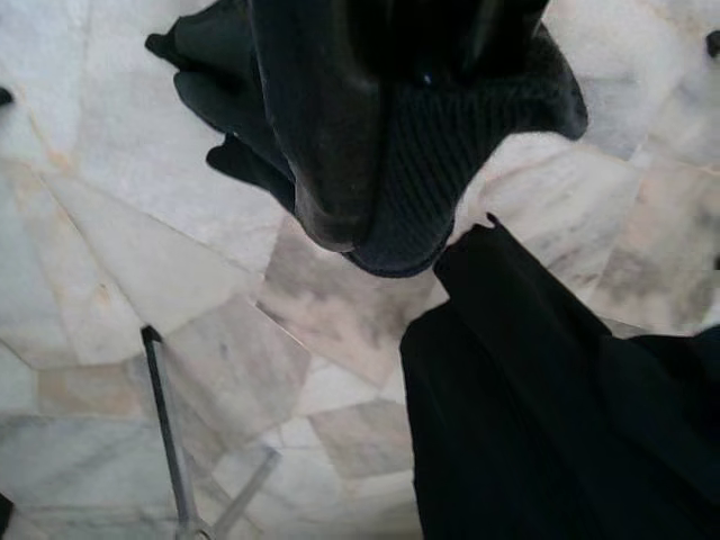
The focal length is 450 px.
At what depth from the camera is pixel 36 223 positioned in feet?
2.33

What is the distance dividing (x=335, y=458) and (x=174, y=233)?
650 millimetres

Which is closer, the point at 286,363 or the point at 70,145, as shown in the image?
the point at 70,145

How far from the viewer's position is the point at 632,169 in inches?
32.04

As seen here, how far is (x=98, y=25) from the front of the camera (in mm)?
597

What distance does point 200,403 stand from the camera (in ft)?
3.07

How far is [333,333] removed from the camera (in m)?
0.90

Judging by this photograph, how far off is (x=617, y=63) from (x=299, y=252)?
23.80 inches

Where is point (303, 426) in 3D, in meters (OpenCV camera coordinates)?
(-0.132, 0.345, 1.008)

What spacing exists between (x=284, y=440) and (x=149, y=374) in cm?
33.2

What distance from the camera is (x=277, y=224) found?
2.537ft

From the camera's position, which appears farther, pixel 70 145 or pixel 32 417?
pixel 32 417

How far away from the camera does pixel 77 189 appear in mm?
691

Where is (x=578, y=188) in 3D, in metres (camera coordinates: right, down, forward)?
(0.391, -0.153, 0.816)

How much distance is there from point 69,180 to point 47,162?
35 millimetres

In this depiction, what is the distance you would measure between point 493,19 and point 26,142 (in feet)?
2.57

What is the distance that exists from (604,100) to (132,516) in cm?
133.5

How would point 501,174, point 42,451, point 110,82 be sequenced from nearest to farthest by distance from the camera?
point 110,82, point 501,174, point 42,451

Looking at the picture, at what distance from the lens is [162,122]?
0.66 meters

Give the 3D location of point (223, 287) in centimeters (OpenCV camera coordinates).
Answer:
(-25.1, 2.6, 81.5)

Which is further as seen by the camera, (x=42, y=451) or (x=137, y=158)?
(x=42, y=451)

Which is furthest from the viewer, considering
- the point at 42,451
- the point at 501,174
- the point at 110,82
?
the point at 42,451

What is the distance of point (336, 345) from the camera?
91.4 centimetres
